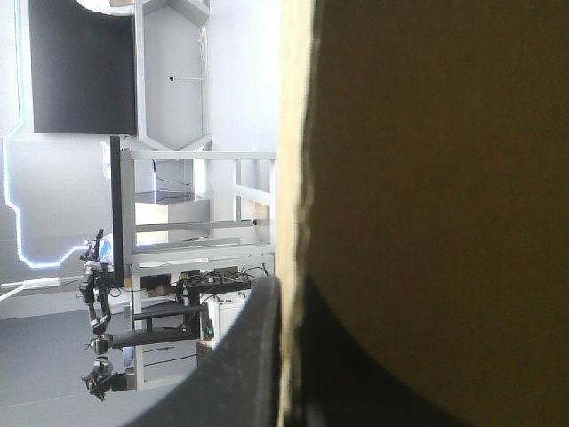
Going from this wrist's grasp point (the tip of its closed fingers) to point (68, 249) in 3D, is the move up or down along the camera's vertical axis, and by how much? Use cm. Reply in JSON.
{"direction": "down", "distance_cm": 55.8}

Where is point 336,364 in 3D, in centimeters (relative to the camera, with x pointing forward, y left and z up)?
(7.5, -0.9, -2.9)

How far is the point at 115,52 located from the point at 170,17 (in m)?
0.765

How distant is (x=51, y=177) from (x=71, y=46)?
4.514 feet

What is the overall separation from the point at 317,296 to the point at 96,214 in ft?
15.996

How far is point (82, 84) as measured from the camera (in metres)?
4.642

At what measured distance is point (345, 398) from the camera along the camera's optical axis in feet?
0.211

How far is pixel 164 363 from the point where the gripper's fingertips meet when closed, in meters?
3.311

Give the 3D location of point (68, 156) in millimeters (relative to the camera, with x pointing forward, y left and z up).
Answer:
(4522, 2172, 364)

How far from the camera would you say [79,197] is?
14.902 feet

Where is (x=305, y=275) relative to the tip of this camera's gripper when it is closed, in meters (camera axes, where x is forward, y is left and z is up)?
(-0.014, -0.004, 0.011)

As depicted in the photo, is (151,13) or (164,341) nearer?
(164,341)

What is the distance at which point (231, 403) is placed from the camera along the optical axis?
64 millimetres

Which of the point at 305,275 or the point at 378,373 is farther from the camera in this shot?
the point at 305,275

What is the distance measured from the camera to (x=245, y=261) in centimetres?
307.2

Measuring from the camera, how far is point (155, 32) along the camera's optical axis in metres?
5.005

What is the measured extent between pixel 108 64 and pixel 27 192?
1558 millimetres

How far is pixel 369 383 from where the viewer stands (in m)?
0.069

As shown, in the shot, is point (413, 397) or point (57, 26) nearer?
point (413, 397)

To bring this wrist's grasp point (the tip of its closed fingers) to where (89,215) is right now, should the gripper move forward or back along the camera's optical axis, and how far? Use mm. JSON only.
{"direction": "forward", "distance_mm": 4441}

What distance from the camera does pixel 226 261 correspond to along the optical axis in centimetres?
302.1

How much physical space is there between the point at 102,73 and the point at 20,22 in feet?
2.933

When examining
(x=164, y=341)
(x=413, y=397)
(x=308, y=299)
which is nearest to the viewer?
(x=413, y=397)

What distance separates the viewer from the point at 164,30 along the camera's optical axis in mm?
5032

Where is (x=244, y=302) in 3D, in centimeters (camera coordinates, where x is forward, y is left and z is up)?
(248.6, 20.9, -62.3)

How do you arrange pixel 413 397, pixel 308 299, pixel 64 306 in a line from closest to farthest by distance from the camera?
pixel 413 397 → pixel 308 299 → pixel 64 306

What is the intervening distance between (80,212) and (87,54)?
1.654m
